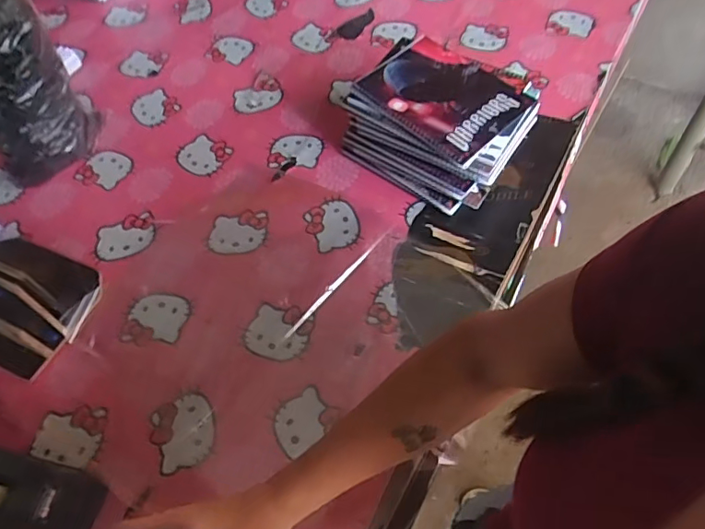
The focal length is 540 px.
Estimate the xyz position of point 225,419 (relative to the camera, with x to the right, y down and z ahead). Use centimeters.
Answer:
(-14.6, 17.8, 63.1)

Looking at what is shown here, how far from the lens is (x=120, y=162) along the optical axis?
87.4cm

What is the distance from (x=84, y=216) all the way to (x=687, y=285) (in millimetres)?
793

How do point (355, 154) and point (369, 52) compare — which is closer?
point (355, 154)

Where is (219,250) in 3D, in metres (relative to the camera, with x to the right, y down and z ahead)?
(-0.184, -0.020, 0.763)

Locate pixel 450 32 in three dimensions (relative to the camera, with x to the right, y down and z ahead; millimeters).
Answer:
(185, -438, 1024)

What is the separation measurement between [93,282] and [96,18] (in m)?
0.638

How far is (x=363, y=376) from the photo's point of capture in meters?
0.639

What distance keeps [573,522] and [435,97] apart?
1.912ft

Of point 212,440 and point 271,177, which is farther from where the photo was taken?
point 271,177

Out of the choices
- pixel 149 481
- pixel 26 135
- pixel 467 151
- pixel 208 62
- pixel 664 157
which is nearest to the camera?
pixel 149 481

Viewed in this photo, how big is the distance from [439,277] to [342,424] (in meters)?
0.302

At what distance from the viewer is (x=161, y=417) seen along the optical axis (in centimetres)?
63.4

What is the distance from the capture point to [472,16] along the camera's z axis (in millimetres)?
1070

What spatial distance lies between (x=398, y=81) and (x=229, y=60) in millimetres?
408

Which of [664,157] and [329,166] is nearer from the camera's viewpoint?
[329,166]

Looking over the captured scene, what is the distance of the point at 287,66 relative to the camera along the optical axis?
0.977 meters

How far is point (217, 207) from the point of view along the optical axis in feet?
2.613

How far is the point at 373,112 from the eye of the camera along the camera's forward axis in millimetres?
739

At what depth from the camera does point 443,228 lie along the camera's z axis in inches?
29.87

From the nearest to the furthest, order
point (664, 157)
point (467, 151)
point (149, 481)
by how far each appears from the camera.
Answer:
point (149, 481) < point (467, 151) < point (664, 157)

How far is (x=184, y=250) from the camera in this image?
2.511 feet

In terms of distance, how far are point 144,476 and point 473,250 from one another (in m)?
0.481
